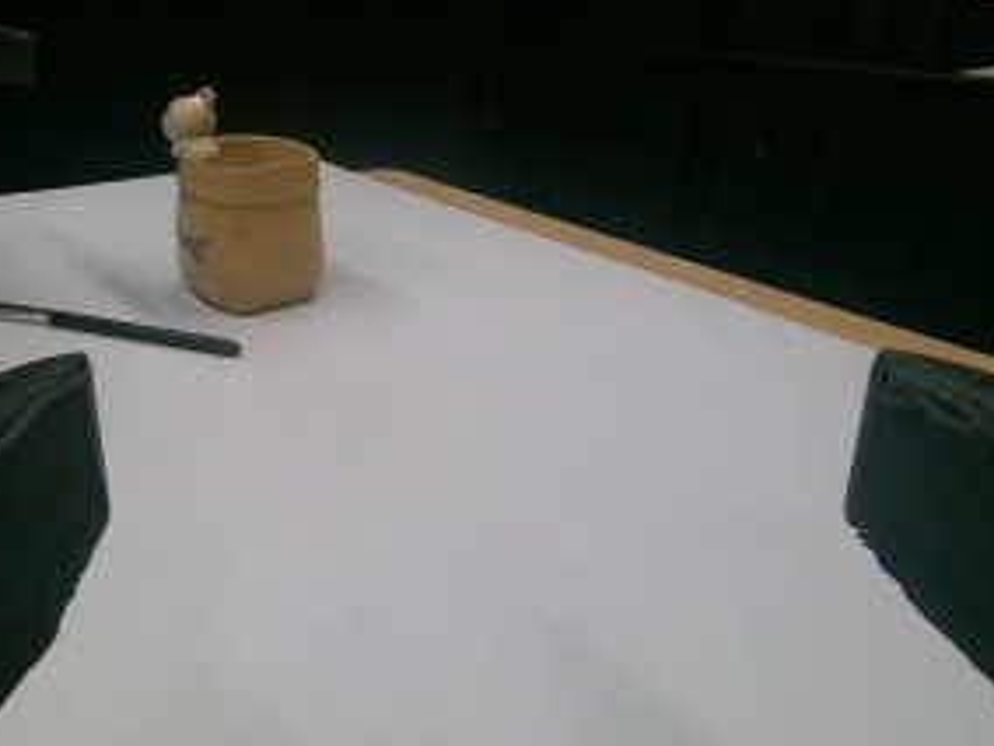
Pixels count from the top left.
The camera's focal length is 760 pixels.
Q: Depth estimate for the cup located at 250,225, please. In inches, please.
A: I'd say 14.7 inches.
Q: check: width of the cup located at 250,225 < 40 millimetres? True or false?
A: false
